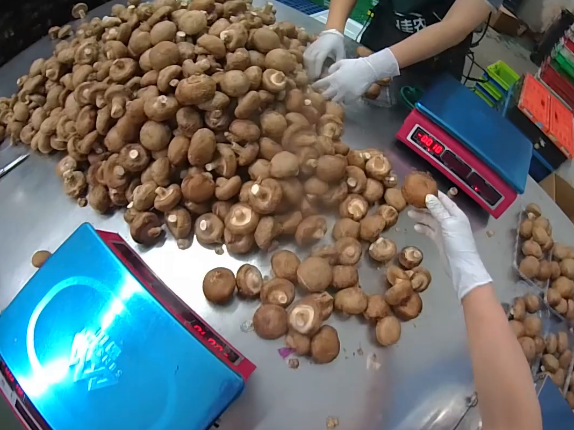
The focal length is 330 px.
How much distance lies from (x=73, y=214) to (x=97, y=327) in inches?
10.25

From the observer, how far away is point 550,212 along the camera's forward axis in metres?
0.683

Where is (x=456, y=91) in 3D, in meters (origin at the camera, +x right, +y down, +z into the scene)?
(0.392, -0.305, 0.671)

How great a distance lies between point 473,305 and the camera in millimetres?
353

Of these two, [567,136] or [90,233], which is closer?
[90,233]

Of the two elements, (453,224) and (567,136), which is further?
(567,136)

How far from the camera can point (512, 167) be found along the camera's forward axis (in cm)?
57.6

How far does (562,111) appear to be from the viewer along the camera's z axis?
4.221 ft

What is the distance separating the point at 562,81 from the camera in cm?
160.0

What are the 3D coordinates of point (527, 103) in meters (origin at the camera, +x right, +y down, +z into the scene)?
(1.104, -0.564, 1.184)

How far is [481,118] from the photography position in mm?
619

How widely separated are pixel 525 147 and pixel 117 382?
2.911ft

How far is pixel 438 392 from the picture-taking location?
463 millimetres

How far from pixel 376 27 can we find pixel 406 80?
0.256 m

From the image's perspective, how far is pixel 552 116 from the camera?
4.029 ft

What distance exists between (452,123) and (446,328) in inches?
16.28

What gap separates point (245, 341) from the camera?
0.453m

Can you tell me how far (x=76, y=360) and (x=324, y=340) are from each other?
32.9cm

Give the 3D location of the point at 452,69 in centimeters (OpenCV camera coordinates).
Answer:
(47.9, -45.0, 82.5)

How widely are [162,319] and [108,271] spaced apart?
9.3 cm
